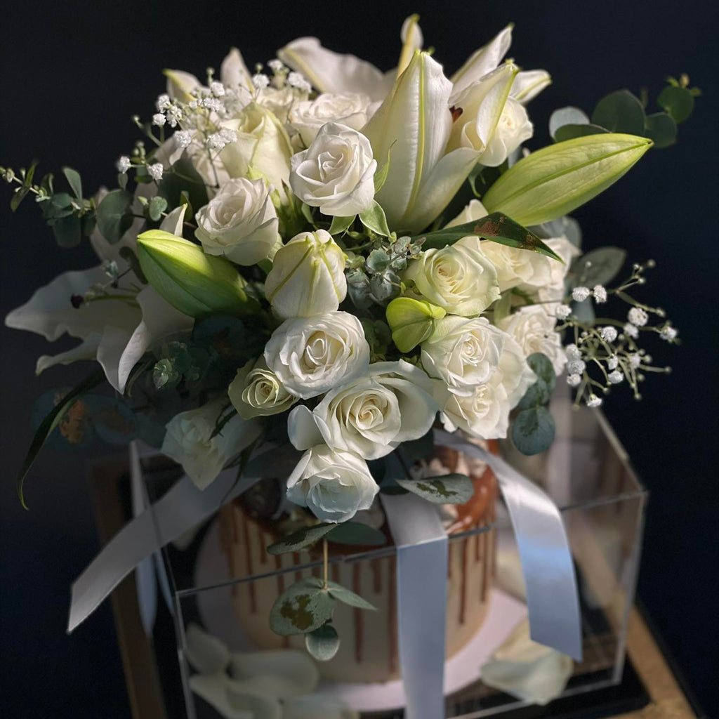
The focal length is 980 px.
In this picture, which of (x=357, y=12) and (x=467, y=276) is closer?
(x=467, y=276)

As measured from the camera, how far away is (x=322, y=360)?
55cm

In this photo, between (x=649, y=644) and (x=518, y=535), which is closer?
(x=518, y=535)

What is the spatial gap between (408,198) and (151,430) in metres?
0.25

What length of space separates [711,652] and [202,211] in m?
0.88

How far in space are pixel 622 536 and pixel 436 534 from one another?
0.73 ft

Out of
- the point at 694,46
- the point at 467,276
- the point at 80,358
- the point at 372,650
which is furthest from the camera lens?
the point at 694,46

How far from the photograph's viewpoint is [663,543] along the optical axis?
1.21 m

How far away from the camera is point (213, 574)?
2.66 feet

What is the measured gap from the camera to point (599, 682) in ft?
2.88

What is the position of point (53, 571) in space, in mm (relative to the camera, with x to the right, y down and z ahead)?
(-373, 258, 1190)

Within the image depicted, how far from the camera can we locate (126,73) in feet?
3.74

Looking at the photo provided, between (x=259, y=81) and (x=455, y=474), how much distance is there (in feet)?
0.98

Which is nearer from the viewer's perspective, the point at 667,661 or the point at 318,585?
the point at 318,585

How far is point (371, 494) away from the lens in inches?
22.8

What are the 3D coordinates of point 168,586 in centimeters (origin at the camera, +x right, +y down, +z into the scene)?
(-15, 17, 74)

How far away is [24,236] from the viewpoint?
1.23 meters

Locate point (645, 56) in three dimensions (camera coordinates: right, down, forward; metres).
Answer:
(0.32, -0.34, 1.09)

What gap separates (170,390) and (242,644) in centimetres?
27

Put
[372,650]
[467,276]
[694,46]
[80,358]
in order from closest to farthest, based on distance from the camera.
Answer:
[467,276]
[80,358]
[372,650]
[694,46]

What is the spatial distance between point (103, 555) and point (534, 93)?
474 mm

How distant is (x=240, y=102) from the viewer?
2.20 ft

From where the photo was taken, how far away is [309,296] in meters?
0.55
